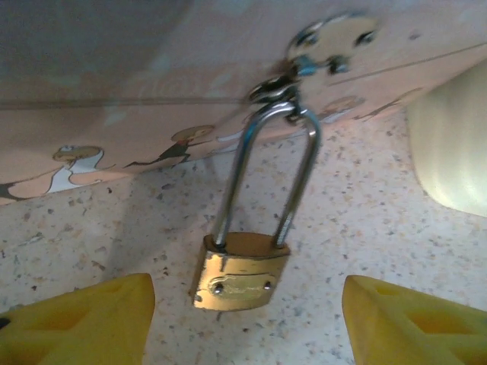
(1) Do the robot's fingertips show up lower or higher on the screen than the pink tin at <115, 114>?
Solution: Lower.
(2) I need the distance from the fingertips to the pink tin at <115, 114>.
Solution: 64 mm.
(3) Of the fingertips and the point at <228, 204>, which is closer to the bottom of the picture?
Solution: The fingertips.
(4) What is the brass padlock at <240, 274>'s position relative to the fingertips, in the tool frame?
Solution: Left 2 mm, up 3 mm, forward 4 mm.
